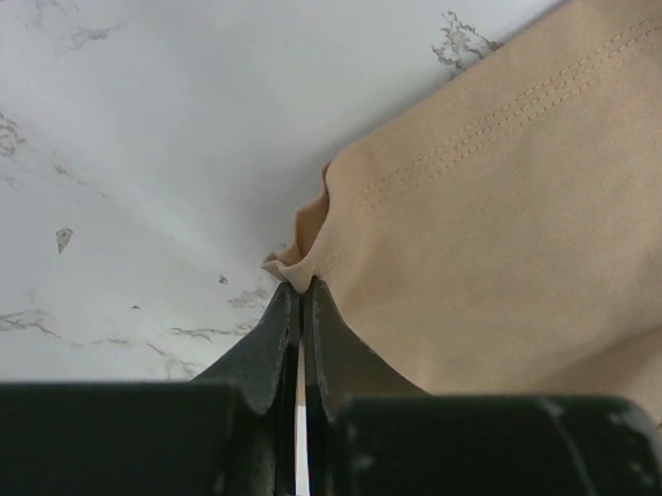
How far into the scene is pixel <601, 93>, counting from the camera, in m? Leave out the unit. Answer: 0.144
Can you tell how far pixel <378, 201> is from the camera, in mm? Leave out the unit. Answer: 162
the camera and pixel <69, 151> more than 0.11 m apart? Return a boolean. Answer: True
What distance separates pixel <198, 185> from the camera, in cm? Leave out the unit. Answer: 17.0
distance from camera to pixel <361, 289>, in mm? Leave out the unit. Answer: 172
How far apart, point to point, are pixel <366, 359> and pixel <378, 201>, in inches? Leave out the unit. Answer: 3.2
